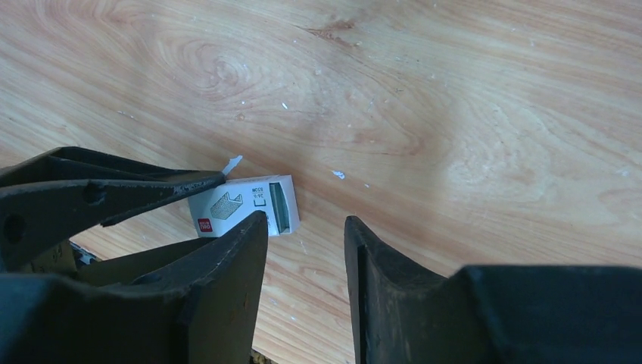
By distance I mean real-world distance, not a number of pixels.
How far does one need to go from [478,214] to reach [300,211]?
0.298ft

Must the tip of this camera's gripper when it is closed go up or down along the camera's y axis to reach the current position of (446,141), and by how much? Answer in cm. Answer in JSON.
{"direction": "up", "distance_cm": 3.6}

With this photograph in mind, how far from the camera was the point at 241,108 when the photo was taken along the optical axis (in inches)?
7.11

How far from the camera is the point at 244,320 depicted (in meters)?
0.12

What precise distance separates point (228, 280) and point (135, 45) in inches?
6.61

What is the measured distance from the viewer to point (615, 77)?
127 millimetres

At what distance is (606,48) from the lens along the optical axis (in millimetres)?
126

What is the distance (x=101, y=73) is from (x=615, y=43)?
0.27 meters

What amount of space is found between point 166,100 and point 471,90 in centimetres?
16.8

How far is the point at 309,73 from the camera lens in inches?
6.47

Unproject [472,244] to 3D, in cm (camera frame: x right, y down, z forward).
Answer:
(7.6, 3.1, 15.8)

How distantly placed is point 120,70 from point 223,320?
18.0cm

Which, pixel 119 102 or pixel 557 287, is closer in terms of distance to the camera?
pixel 557 287

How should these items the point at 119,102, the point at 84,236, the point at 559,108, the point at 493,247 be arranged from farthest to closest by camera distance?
the point at 84,236 → the point at 119,102 → the point at 493,247 → the point at 559,108

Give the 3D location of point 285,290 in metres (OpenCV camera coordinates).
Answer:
(-0.020, 0.067, 0.199)

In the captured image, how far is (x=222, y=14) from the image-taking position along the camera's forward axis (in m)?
0.17

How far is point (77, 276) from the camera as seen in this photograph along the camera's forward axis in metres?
0.16

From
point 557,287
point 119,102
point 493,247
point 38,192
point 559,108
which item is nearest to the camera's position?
point 557,287

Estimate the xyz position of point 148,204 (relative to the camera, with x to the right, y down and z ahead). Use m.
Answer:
(-0.074, 0.011, 0.141)

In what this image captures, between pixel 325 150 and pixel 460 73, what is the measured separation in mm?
73

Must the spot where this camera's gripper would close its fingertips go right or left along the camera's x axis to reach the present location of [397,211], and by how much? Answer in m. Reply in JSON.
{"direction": "right", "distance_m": 0.047}

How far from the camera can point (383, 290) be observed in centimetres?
7.5

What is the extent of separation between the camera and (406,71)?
0.15 metres

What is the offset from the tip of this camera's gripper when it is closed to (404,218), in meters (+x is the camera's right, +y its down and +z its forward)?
(0.050, 0.002, 0.017)

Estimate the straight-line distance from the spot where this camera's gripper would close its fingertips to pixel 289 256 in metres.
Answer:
0.05

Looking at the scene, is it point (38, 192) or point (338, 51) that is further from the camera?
point (338, 51)
